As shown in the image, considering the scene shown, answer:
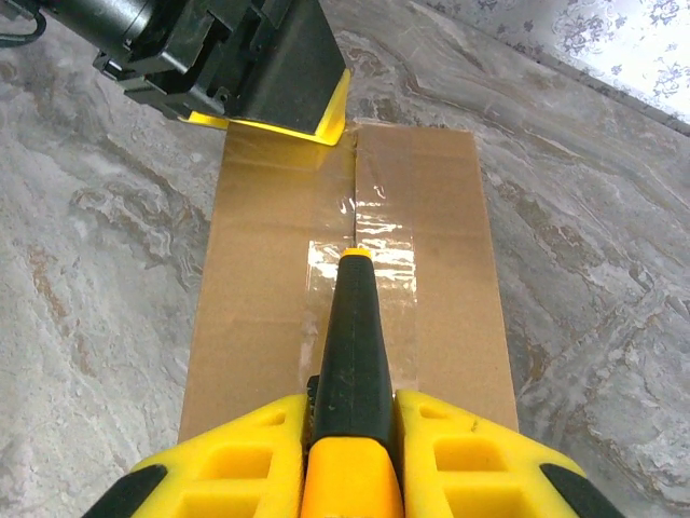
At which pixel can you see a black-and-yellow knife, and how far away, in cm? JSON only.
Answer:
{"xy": [355, 336], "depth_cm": 8.6}

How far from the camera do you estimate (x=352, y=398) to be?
72mm

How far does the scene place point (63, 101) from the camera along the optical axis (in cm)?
40.1

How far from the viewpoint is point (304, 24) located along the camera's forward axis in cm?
17.0

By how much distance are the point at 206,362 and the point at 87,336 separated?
8.35 inches

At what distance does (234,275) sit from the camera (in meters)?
0.179

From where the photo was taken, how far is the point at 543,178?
0.434 meters

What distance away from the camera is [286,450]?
6.5 centimetres

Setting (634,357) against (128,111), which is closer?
(634,357)

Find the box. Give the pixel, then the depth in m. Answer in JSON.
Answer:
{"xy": [260, 313], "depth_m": 0.173}

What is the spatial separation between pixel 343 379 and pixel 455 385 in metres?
0.105

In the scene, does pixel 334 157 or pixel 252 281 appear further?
pixel 334 157

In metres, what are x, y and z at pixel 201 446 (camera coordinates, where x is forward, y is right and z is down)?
(0.066, -0.023, 0.029)

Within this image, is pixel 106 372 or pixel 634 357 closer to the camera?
pixel 106 372

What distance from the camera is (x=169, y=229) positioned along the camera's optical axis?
0.362 m

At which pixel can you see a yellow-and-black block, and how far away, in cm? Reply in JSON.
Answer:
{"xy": [271, 121], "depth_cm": 17.1}

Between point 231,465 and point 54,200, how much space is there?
1.257ft

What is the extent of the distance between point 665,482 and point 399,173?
0.332 metres

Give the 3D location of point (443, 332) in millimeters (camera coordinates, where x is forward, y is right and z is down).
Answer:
(176, 41, 31)

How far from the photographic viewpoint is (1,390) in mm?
297
